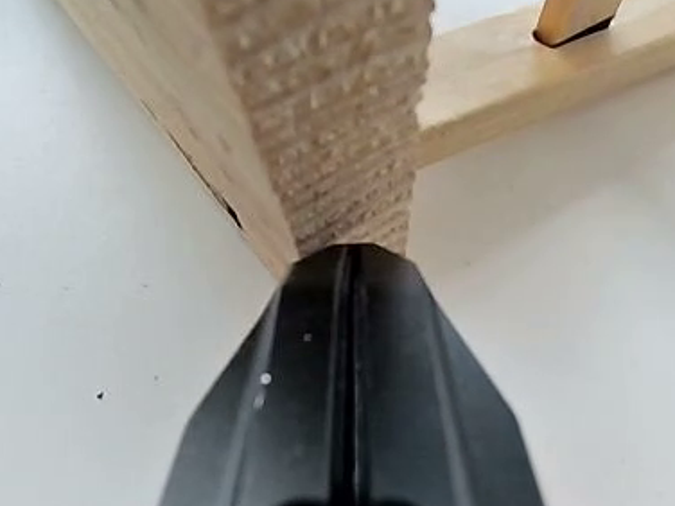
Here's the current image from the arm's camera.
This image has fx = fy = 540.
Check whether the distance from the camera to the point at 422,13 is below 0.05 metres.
no

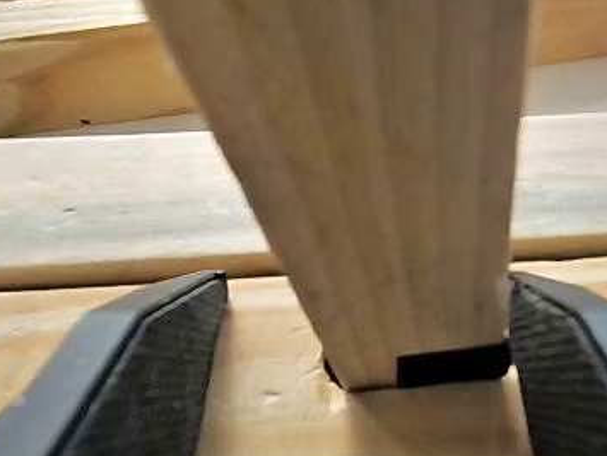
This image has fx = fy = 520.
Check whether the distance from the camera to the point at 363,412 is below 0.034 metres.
no

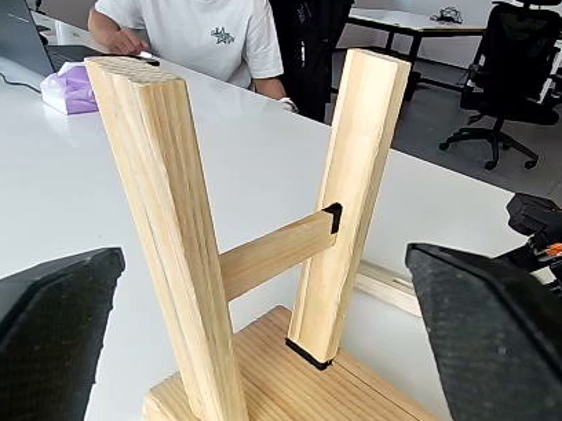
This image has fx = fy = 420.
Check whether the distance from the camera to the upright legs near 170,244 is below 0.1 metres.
no

